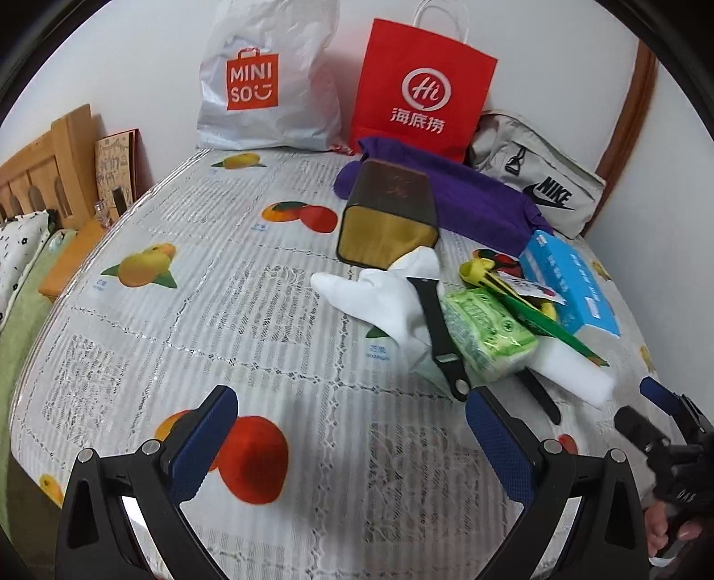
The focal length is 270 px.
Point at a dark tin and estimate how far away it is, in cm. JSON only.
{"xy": [388, 214], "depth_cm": 20.5}
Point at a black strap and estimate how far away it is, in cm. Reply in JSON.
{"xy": [439, 330], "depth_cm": 18.5}
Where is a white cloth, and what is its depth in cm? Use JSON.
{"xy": [384, 290], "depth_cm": 17.0}
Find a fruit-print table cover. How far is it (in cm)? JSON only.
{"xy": [268, 276], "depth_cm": 22.2}
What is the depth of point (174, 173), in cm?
31.2
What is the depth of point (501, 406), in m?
0.09
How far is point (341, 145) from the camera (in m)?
0.44
